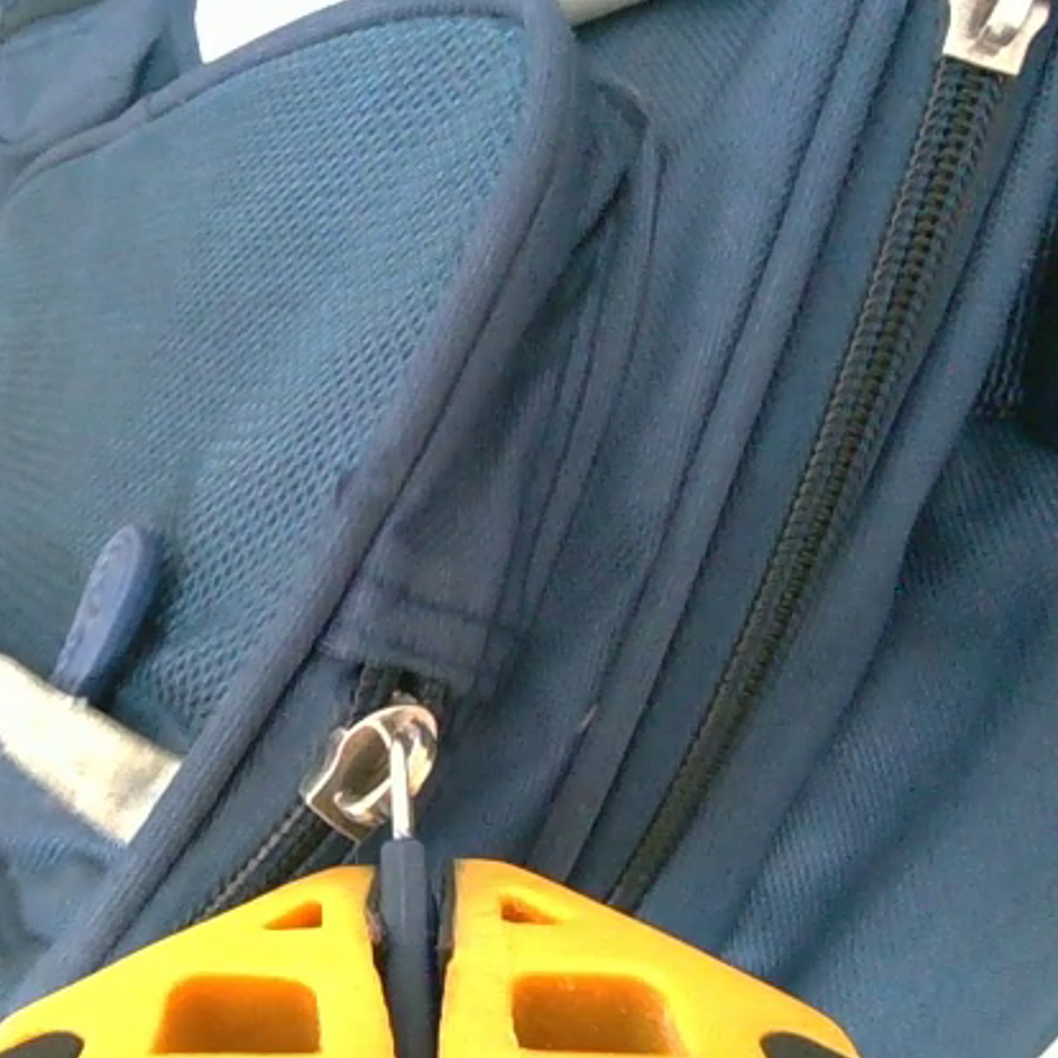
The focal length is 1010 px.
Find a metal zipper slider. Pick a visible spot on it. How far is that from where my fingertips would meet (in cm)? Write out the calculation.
Where the fingertips would meet: pixel (425, 914), depth ≈ 9.4 cm
Metal zipper slider: pixel (348, 793), depth ≈ 9.7 cm
Ahead = object depth - fingertip depth = 9.7 - 9.4 = 0.3 cm
Right of the fingertips ≈ -0.7 cm
Down from the fingertips ≈ -1.1 cm
Total distance = sqrt(ahead^2 + right^2 + down^2) = sqrt(0.3^2 + (-0.7)^2 + (-1.1)^2) = 1.3 cm
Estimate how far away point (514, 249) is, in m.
0.101
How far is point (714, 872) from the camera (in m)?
0.138
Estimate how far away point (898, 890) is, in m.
0.150
